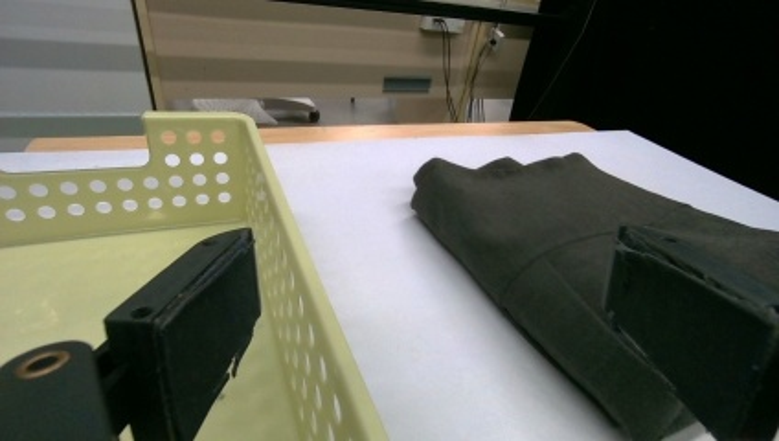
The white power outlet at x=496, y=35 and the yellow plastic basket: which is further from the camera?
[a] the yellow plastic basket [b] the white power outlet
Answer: [b] the white power outlet
